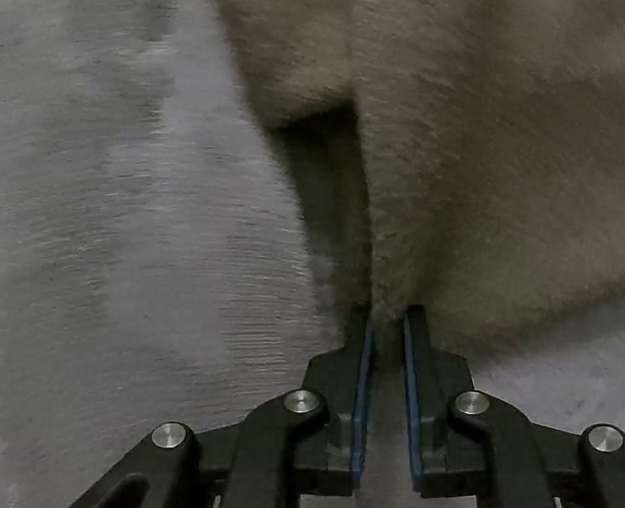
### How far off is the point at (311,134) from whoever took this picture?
Somewhere near 15.6 cm.

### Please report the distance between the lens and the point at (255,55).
About 14.7 cm.

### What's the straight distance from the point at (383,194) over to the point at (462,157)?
Roughly 3.6 cm.

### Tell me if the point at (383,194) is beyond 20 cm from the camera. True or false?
false

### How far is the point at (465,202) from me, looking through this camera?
I'd say 14.7 cm.

